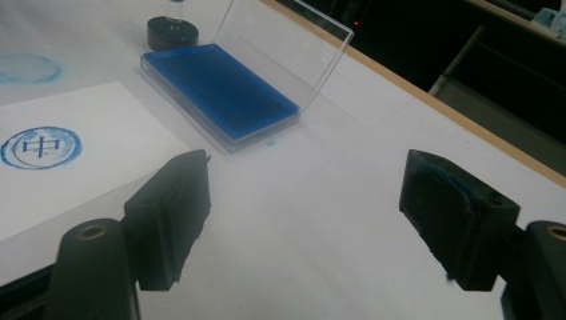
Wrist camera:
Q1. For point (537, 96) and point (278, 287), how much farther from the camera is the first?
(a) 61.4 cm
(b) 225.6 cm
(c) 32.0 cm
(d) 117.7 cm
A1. (d)

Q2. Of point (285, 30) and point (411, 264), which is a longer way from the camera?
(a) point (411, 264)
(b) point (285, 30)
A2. (b)

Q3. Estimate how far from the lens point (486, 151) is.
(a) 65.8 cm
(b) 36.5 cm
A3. (b)

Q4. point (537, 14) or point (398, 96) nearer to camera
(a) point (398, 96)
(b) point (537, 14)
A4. (a)

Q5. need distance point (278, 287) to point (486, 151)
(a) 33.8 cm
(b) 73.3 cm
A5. (a)

